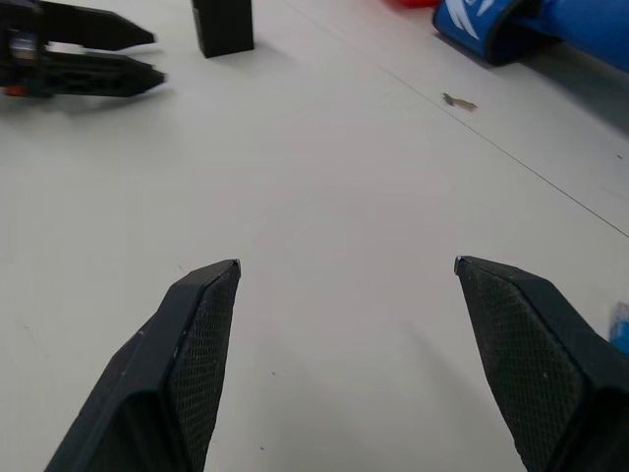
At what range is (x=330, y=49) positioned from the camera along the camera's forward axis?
0.35 metres

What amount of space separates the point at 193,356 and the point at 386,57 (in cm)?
34.4

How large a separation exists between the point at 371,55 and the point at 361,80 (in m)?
0.04

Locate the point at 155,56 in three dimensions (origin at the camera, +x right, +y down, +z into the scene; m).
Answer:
(-0.128, -0.150, 0.321)

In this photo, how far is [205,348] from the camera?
0.07 metres

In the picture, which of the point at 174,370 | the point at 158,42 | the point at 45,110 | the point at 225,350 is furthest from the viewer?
the point at 158,42

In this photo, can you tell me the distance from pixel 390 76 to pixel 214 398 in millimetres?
311

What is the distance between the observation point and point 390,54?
348 mm

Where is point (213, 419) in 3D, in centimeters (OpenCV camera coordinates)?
(-1.9, 3.7, 7.7)

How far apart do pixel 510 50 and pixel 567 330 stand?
1.191 feet

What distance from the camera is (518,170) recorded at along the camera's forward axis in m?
0.26

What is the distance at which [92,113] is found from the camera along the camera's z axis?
0.27m

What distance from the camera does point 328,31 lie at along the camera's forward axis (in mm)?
368

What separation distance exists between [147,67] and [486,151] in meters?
0.25

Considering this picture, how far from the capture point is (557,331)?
0.209ft

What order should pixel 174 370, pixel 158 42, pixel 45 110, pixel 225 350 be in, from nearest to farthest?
1. pixel 174 370
2. pixel 225 350
3. pixel 45 110
4. pixel 158 42

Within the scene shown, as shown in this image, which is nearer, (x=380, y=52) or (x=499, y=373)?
(x=499, y=373)

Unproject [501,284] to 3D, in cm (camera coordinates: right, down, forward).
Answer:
(3.9, 1.0, 7.9)

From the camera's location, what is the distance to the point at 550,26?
1.012 ft

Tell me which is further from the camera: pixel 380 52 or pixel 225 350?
pixel 380 52

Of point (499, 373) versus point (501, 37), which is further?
point (501, 37)

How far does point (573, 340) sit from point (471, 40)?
13.37 inches

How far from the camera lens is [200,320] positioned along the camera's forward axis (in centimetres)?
7.0
